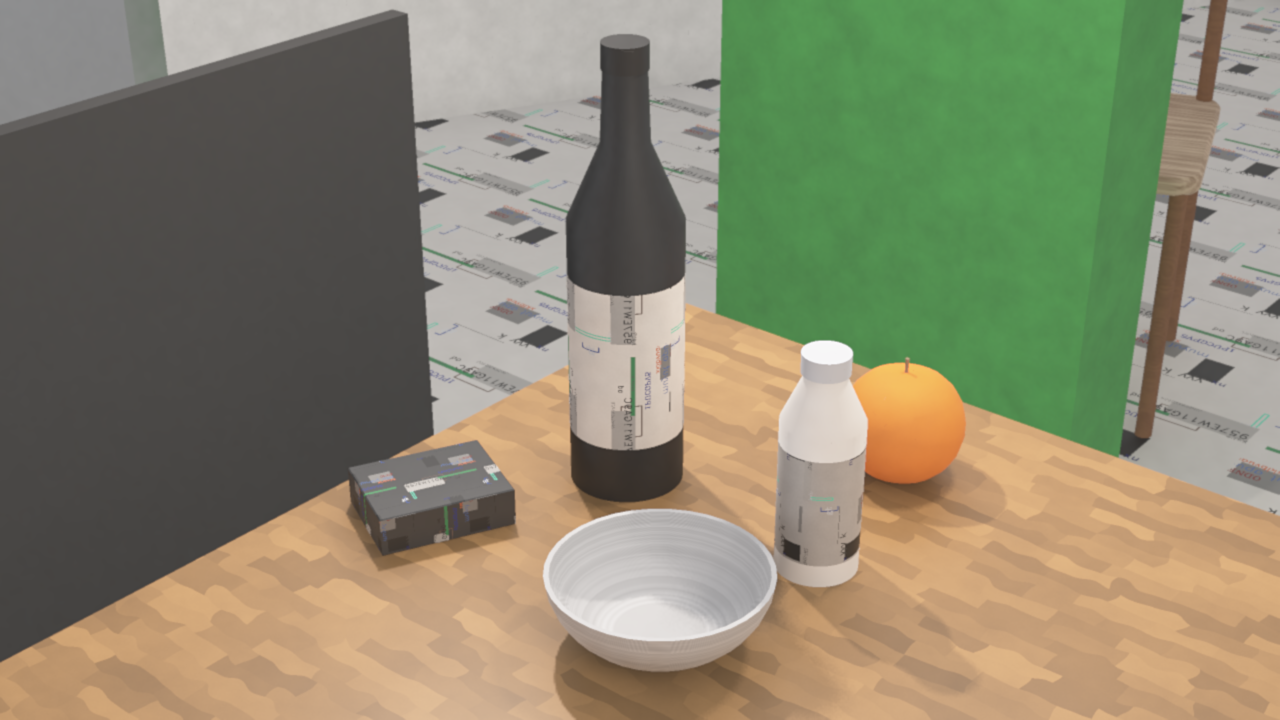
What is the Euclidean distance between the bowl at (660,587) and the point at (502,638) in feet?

About 0.3 feet

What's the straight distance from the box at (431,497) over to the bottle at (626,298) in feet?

About 0.6 feet

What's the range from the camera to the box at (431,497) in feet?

About 3.7 feet

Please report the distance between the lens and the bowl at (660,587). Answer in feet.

About 3.5 feet

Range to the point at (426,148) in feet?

About 13.6 feet

